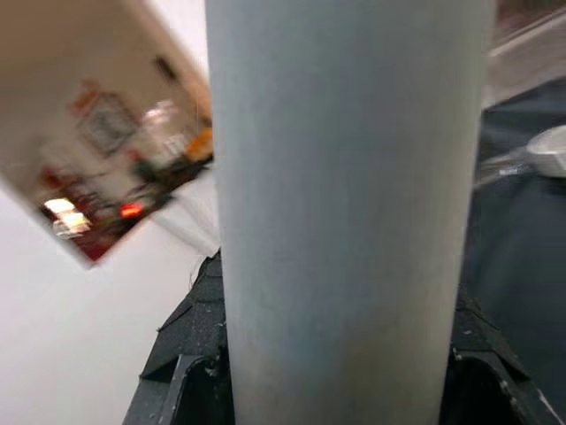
**Question:** Estimate how far from the lens the surface at <313, 243> is. No need to be exact.
**Answer:** about 5 centimeters

**Question:** Distance of the surface at <363, 266> from camera < 13 centimeters? Return a boolean.
**Answer:** true

**Question:** depth from camera for the surface at <389, 254>
No need to be exact.
**Answer:** about 5 centimeters

**Question:** Can you estimate how far the surface at <313, 243> is from the surface at <320, 89>? No need to be exact.
**Answer:** about 2 centimeters

**Question:** In three-dimensional space, how far apart are the surface at <405, 312> and the surface at <309, 204>? No need to be exact.
**Answer:** about 2 centimeters

**Question:** What's the range from the camera to the surface at <405, 312>? No need to be exact.
**Answer:** about 5 centimeters

**Question:** How much distance separates the camera from the surface at <320, 89>? No need to be exact.
**Answer:** about 5 centimeters

